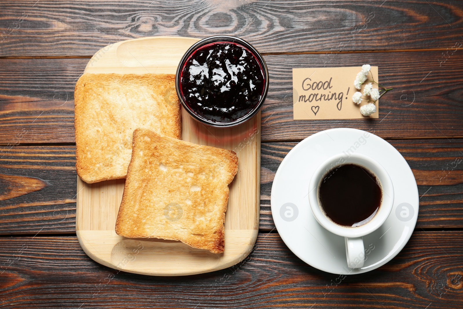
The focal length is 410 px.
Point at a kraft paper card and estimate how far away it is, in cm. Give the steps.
Position in the image: (328, 93)
Edges: (292, 94), (377, 88)
Apparent size = √((377 − 292)² + (94 − 88)²) = 85 px
True size ≈ 9.3 cm
Depth = focal length × true size / apparent size = 410 × 9.3 / 85 = 44.9 cm
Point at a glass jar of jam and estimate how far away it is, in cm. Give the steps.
Position in the image: (222, 81)
Edges: (175, 81), (268, 81)
Apparent size = 268 − 175 = 93 px
True size ≈ 8.8 cm
Depth = focal length × true size / apparent size = 410 × 8.8 / 93 = 38.8 cm
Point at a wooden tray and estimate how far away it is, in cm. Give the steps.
Position in the image: (110, 192)
Edges: (161, 36), (175, 274)
Apparent size = √((175 − 161)² + (274 − 36)²) = 238 px
True size ≈ 25.2 cm
Depth = focal length × true size / apparent size = 410 × 25.2 / 238 = 43.4 cm
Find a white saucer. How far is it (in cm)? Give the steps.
Position in the image: (305, 221)
Edges: (272, 189), (418, 216)
Apparent size = √((418 − 272)² + (216 − 189)²) = 148 px
True size ≈ 15.0 cm
Depth = focal length × true size / apparent size = 410 × 15.0 / 148 = 41.6 cm
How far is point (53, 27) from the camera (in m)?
0.463
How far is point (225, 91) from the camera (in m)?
0.388
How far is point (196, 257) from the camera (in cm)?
44.0
